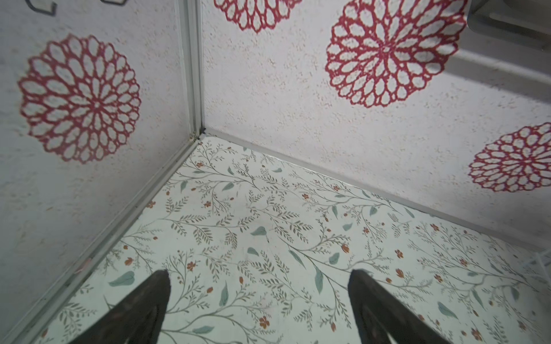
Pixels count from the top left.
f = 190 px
Does the point at 201,177 or the point at 257,152 sit farther from the camera?
=> point at 257,152
Find the distance between the point at 382,17 and the camera. I need it in inches. Leave out the unit.
=> 12.8
Tell me the distance from the viewpoint to the point at 453,273. I need it in inches. Leave out the unit.
=> 15.3
How far from the camera would you say the point at 382,95 is, in inches? Leave out the unit.
=> 15.7
The point at 111,42 and the point at 382,17: distance, in inches? Leave out the unit.
=> 17.0
Estimate the camera's range to the point at 115,297. I need it in inches. Leave out the unit.
=> 10.8
How far is the point at 111,42 from where the picture was taken, in inches? Leave out the unit.
=> 11.1
